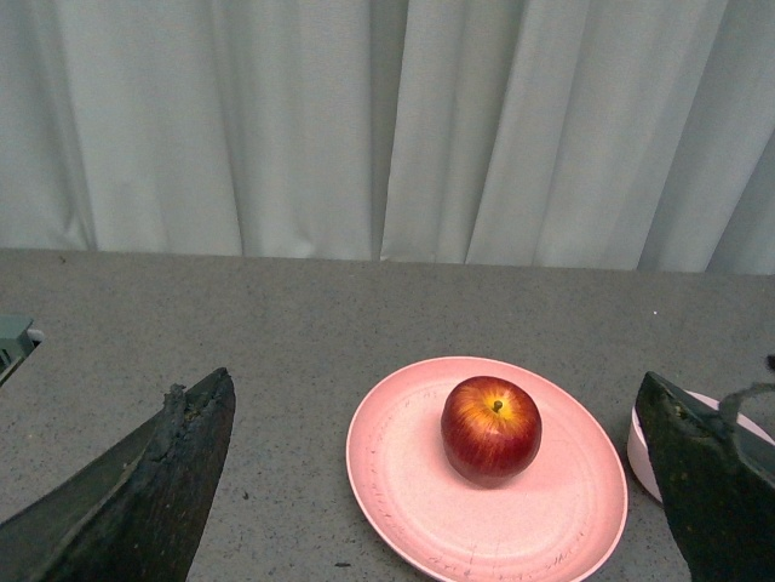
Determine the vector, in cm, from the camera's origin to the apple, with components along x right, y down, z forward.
(7.8, 9.0, 36.2)
